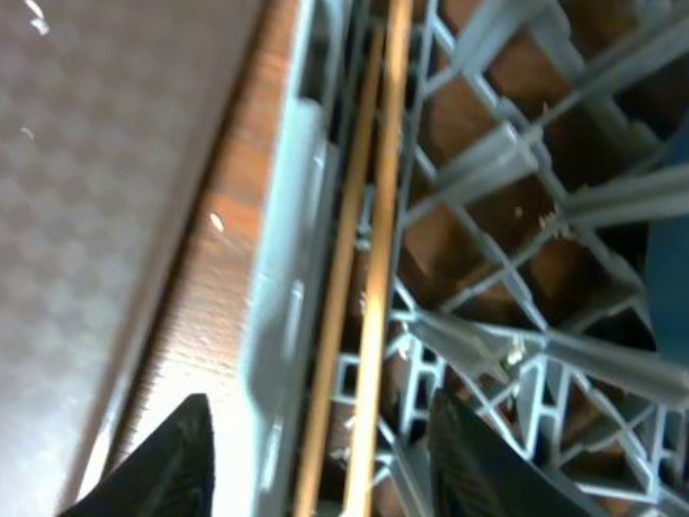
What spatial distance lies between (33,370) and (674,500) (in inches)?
10.19

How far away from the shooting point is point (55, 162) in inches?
8.25

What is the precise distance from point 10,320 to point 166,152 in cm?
9.6

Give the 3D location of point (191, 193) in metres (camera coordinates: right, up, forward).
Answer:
(-0.064, 0.027, 0.212)

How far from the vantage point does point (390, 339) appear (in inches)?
8.07

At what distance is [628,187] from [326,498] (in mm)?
160

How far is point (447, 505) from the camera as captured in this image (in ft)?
0.283

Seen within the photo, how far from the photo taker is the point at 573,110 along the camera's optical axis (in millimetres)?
217

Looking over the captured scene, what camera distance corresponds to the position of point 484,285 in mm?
203

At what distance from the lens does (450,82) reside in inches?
8.28

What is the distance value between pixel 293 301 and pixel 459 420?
0.055 metres

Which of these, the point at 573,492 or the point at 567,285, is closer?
the point at 573,492

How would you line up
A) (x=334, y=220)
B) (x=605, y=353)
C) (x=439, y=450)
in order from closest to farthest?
1. (x=439, y=450)
2. (x=605, y=353)
3. (x=334, y=220)

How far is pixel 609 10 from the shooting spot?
21.9 cm

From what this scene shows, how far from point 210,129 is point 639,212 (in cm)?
16.4

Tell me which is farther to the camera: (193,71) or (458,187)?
(193,71)

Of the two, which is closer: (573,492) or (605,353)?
(605,353)

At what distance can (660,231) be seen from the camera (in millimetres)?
162

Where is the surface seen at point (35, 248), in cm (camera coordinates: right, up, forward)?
(-13.1, 0.4, 20.9)

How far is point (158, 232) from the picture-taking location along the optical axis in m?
0.211

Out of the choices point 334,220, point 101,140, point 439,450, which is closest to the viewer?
point 439,450

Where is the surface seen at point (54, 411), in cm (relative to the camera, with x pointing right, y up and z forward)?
(-12.1, -6.4, 20.8)

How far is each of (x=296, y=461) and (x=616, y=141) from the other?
0.182 m
